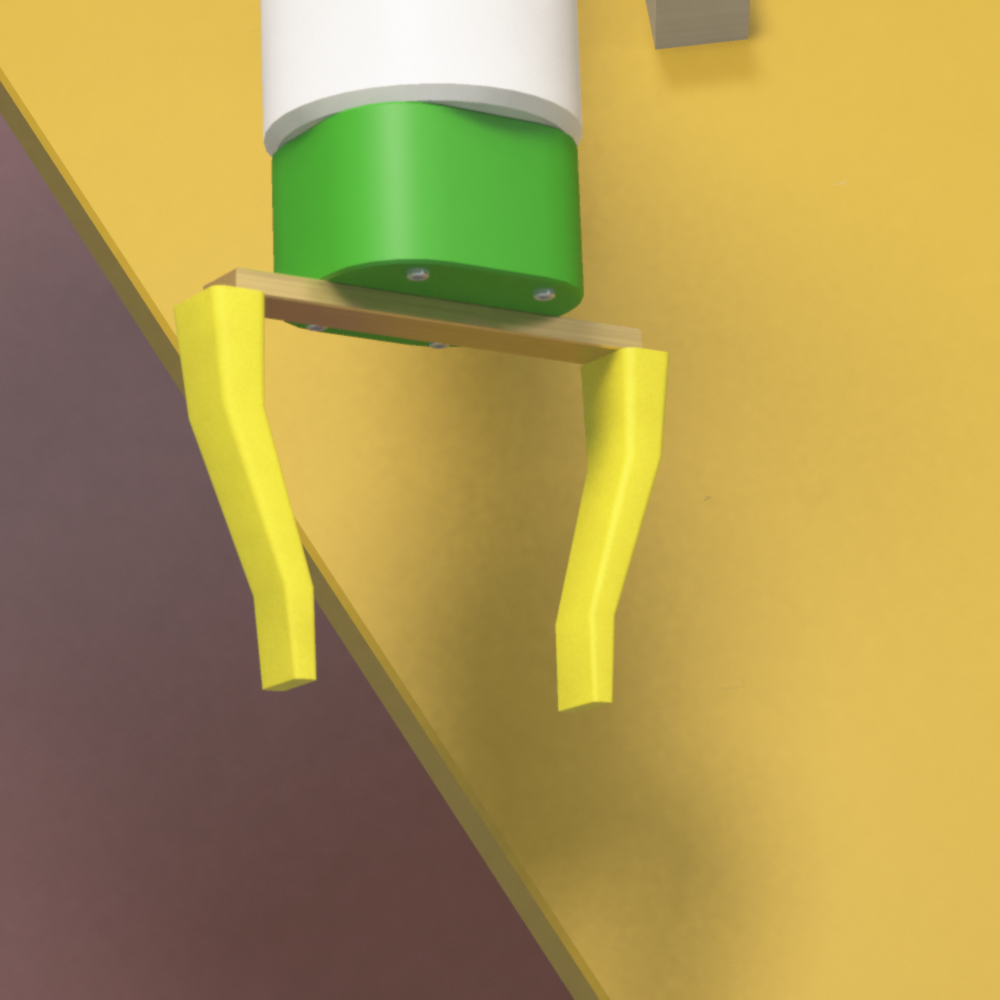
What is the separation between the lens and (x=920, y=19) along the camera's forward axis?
1042 mm

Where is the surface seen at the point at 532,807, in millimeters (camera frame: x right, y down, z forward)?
(9, 84, 890)

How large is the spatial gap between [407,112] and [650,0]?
324 millimetres

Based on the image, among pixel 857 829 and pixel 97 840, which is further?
pixel 97 840

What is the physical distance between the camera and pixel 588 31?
1.043 metres

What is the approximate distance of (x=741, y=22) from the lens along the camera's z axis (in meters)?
1.033

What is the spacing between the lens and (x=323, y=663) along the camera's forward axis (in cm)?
188.4

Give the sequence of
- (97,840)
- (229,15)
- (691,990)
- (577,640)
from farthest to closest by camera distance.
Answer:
(97,840) → (229,15) → (691,990) → (577,640)

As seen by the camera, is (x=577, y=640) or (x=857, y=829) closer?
(x=577, y=640)

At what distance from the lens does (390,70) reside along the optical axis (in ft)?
2.385

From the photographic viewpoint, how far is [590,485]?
77.4 centimetres

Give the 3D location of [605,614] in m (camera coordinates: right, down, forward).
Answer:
(0.024, 0.026, 0.752)

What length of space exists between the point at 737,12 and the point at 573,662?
0.340 meters

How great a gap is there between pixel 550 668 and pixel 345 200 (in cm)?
22.5

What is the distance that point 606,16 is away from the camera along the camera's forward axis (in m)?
1.047

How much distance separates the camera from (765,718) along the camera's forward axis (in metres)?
0.903

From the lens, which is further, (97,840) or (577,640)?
(97,840)

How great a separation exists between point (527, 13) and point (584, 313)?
0.249m

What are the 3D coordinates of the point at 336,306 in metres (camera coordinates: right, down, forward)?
(-0.037, -0.043, 0.730)

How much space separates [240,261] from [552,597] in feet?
0.507

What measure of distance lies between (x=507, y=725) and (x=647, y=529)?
0.076m

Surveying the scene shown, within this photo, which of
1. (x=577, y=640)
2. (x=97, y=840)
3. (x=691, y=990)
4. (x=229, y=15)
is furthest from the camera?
(x=97, y=840)

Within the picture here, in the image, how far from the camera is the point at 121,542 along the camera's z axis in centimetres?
193.4
